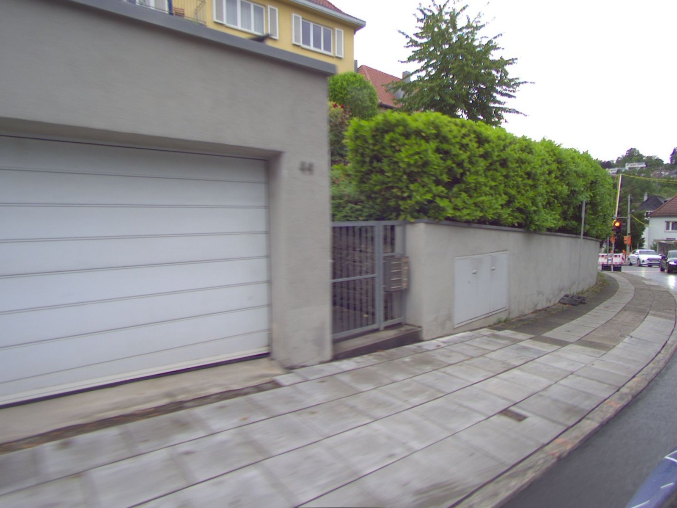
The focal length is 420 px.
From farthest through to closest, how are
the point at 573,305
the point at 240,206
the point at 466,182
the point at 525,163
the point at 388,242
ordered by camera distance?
the point at 573,305, the point at 525,163, the point at 388,242, the point at 466,182, the point at 240,206

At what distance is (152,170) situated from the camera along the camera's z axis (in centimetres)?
391

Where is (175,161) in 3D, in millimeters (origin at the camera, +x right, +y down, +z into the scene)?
(-1559, -849, 4024)

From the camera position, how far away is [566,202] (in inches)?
388

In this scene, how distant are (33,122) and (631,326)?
30.2ft

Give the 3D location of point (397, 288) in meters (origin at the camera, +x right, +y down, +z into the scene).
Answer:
(0.83, 0.46, 5.88)

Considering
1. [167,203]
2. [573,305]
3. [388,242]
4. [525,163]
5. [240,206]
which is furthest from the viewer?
[573,305]

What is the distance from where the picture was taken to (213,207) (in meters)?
4.29

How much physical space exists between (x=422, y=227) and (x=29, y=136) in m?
4.49

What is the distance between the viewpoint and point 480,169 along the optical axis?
658 centimetres

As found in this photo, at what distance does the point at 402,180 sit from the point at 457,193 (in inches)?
35.2

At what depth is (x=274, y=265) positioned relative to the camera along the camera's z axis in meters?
4.67

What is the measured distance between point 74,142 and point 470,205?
5.22 meters

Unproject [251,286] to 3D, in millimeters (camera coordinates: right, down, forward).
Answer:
(-946, 341, 4617)

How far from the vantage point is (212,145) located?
4045 mm

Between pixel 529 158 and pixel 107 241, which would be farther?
pixel 529 158

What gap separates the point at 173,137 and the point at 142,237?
93 cm

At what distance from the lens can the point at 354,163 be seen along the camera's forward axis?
257 inches

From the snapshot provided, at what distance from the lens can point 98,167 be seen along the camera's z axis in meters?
3.63

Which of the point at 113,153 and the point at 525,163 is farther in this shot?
the point at 525,163

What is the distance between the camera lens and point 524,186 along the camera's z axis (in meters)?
7.78

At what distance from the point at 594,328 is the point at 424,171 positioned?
4.42 m

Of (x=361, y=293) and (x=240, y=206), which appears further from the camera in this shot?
(x=361, y=293)
